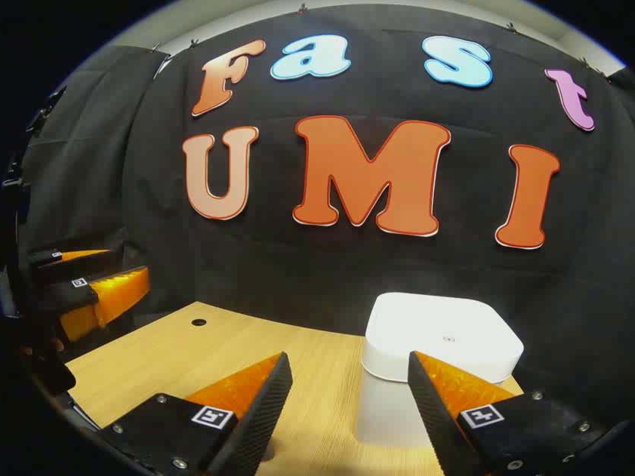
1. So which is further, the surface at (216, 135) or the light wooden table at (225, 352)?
surface at (216, 135)
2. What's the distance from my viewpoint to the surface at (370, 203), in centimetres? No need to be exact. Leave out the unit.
56
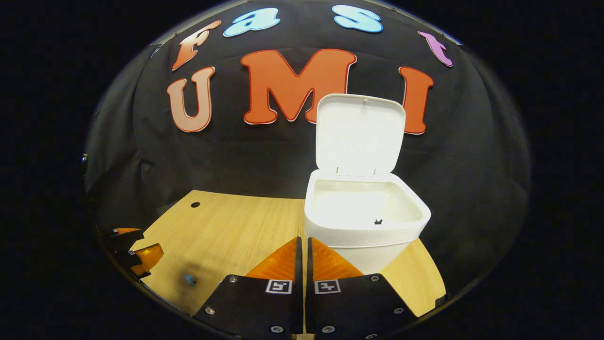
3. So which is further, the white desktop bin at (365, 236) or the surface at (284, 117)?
surface at (284, 117)
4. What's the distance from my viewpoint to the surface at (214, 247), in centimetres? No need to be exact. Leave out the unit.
38
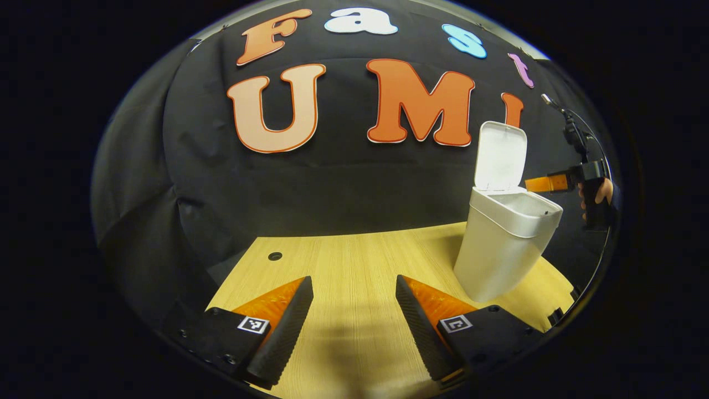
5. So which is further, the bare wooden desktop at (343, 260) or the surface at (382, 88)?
bare wooden desktop at (343, 260)
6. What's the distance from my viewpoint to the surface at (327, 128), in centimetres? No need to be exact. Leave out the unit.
46
